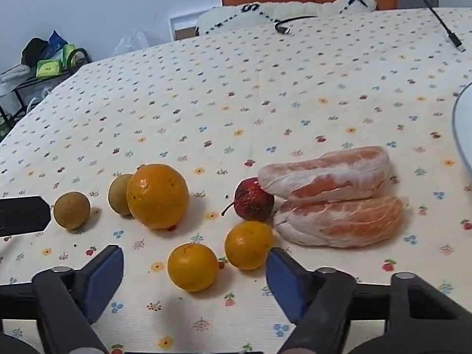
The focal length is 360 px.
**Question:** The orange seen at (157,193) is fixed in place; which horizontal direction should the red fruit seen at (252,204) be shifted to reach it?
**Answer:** left

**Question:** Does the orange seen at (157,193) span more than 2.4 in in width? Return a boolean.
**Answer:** false

